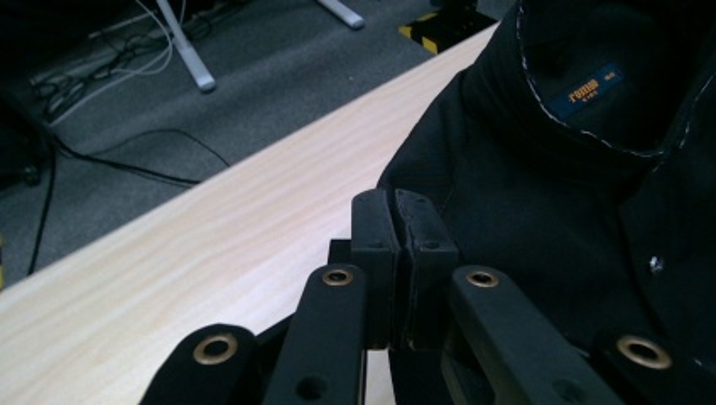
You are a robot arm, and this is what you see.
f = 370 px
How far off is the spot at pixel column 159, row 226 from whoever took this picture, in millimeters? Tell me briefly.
It's 334 mm away.

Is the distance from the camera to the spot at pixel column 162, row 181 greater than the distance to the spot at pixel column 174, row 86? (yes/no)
no

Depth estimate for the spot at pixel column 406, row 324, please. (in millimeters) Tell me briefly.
Estimated at 84 mm.

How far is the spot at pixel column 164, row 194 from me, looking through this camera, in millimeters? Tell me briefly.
The camera is 1183 mm from the spot at pixel column 164, row 194.

